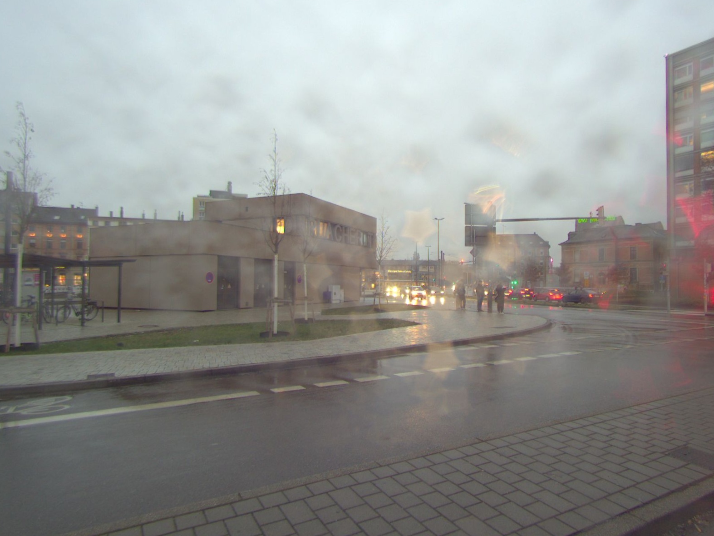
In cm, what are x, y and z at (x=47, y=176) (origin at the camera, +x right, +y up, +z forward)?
(-820, 234, 1209)

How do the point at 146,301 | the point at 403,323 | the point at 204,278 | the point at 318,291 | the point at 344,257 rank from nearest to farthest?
the point at 403,323, the point at 204,278, the point at 146,301, the point at 318,291, the point at 344,257

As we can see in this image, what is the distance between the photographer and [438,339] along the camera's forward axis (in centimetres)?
1083

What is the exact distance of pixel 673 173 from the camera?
7077 centimetres

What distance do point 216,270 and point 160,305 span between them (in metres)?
3.54

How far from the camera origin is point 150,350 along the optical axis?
971 cm

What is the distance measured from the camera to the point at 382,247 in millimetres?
26471

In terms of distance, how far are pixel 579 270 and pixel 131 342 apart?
57.8m

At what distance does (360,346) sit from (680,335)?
960 inches

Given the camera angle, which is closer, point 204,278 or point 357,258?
point 204,278

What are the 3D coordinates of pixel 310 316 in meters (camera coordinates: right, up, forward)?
(-1.99, -2.00, 19.36)

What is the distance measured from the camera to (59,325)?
53.5ft

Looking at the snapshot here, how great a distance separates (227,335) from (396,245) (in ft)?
47.8

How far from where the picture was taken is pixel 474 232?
26074mm

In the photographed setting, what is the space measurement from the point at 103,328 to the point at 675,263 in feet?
225

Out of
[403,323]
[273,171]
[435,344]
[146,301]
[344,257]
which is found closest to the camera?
[435,344]

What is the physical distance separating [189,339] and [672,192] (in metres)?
82.3

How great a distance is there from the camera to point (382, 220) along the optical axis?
86.3ft

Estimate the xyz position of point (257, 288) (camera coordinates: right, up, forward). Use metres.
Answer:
(-6.10, -1.19, 27.58)

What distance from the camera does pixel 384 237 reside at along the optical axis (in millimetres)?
26296

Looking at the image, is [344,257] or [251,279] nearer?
[251,279]

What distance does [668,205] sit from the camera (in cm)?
7157

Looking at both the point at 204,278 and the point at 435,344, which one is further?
the point at 204,278
